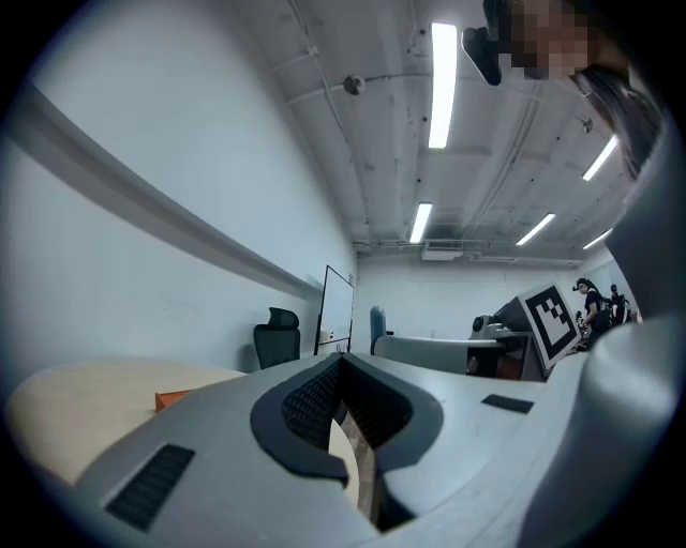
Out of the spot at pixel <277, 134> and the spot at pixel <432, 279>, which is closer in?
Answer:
The spot at pixel <277, 134>
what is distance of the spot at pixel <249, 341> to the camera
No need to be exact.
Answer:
4ft
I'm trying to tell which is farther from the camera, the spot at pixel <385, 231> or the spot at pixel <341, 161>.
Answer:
The spot at pixel <385, 231>
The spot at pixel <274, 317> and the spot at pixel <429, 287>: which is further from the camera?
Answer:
The spot at pixel <429, 287>
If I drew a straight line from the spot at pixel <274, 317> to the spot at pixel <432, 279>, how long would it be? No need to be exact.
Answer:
12ft
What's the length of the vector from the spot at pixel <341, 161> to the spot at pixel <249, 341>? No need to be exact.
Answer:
7ft
